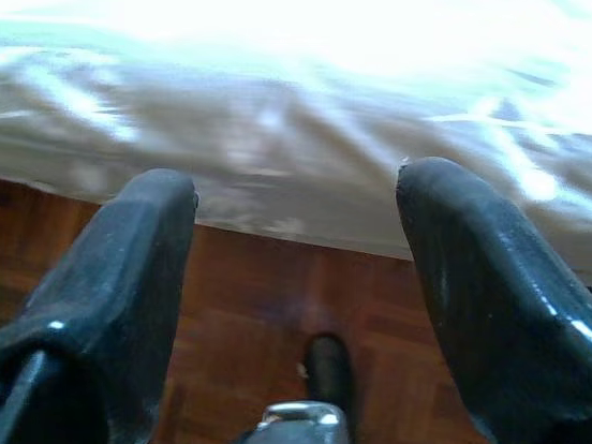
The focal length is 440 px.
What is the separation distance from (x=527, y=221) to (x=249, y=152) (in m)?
0.27

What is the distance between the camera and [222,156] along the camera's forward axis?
329 millimetres

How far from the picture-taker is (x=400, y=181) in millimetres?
102

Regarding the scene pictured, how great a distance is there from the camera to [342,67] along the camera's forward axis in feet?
0.93

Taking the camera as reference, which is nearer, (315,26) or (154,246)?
(154,246)

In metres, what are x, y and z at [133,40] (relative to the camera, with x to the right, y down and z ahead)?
(-0.114, -0.127, 0.297)

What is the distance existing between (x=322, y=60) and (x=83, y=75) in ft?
0.57

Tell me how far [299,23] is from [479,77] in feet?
0.41

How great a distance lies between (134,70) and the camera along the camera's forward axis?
30.2cm

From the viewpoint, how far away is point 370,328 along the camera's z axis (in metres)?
0.72

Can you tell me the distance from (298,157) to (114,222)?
25.5 centimetres

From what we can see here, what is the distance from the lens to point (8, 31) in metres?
0.31

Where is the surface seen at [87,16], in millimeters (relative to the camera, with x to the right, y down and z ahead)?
(-148, -146, 300)

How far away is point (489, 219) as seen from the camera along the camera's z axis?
0.07m

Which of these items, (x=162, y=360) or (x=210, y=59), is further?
(x=210, y=59)

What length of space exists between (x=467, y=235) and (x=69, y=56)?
328 mm

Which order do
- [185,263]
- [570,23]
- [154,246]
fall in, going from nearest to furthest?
[154,246] < [185,263] < [570,23]

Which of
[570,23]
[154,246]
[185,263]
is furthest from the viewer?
[570,23]

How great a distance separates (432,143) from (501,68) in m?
0.06

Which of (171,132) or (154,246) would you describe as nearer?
(154,246)

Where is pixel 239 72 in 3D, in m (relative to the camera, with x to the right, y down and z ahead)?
(-0.039, -0.102, 0.292)

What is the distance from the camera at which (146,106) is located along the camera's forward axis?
1.029 ft

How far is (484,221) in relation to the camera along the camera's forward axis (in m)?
0.07
